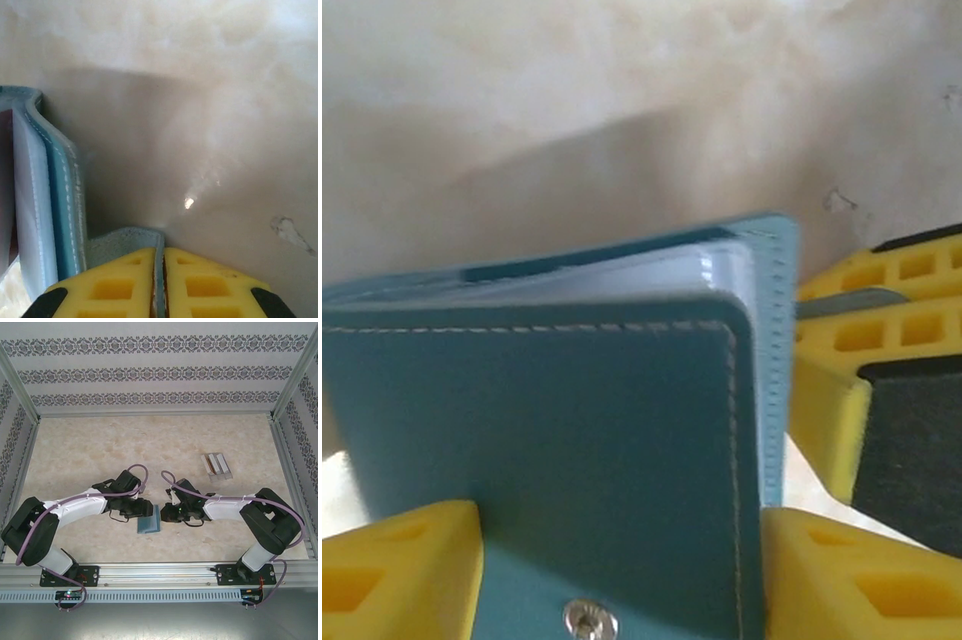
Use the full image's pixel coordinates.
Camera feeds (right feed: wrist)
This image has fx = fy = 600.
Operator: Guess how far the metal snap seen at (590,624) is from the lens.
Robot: Around 92 millimetres
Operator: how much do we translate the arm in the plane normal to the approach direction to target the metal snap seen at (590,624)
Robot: Left by 4 millimetres / down by 11 millimetres
